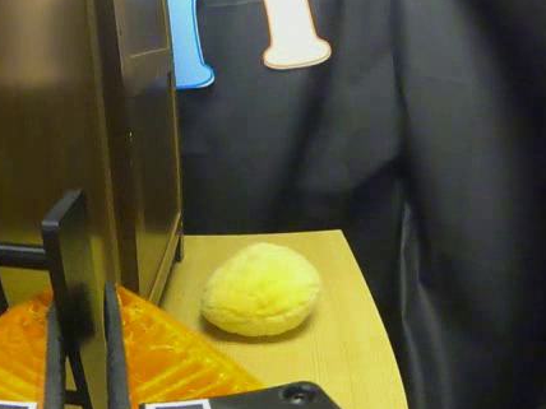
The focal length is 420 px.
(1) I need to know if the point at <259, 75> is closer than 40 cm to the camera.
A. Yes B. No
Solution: B
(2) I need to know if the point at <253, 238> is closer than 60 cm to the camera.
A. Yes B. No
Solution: B
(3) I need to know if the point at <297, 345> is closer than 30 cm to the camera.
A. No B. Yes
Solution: A
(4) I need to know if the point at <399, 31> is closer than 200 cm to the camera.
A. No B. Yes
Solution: B
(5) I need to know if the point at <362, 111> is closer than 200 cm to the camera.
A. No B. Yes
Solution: B
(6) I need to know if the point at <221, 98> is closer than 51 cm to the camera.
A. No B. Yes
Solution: A
